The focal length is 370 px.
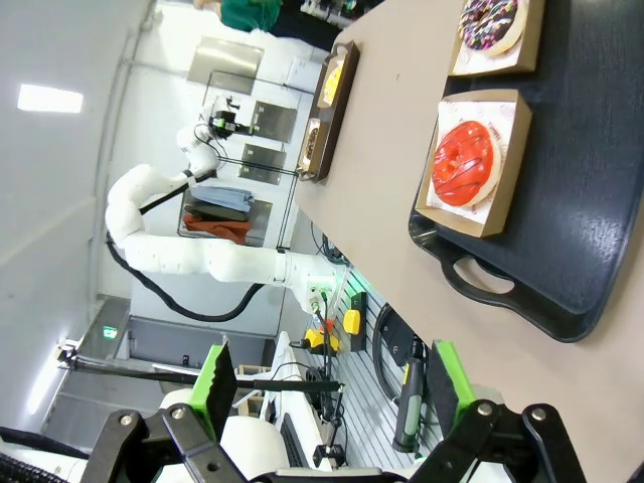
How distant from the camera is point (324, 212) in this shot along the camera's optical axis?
87.6 centimetres

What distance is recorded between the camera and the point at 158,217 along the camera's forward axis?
13.937 ft

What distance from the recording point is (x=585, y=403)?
20.9 centimetres

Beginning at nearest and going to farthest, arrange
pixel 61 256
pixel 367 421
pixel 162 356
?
1. pixel 367 421
2. pixel 61 256
3. pixel 162 356

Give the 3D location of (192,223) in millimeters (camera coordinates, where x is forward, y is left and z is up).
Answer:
(4208, 1618, 318)

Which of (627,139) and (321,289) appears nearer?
(627,139)

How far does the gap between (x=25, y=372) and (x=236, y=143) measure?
3.441m

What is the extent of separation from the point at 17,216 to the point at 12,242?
0.191m

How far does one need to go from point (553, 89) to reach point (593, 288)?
0.613ft

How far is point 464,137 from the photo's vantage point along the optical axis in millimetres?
346

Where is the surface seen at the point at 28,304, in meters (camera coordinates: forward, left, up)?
(2.318, 2.505, -0.456)

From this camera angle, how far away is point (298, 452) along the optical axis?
1006 mm

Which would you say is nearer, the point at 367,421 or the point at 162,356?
the point at 367,421

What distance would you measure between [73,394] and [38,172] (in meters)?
2.106

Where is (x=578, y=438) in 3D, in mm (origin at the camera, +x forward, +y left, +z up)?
(205, -192, -144)

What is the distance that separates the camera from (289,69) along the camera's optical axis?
4058 millimetres

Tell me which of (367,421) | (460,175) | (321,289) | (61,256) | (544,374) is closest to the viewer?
(544,374)

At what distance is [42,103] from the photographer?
2004 mm

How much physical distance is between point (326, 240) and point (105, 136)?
12.423ft

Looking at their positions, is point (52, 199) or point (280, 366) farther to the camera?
point (52, 199)

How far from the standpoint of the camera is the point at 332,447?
0.826 meters

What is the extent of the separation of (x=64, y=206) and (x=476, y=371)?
3.728m

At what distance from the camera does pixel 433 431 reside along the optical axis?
0.543 m
